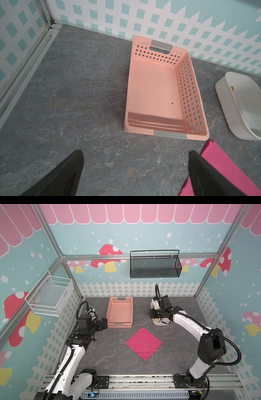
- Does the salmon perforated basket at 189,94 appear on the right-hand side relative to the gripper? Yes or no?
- yes
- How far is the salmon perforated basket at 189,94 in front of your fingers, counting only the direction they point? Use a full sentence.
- For the fingertips to be even with the salmon perforated basket at 189,94, the arm must advance 25.2 cm.
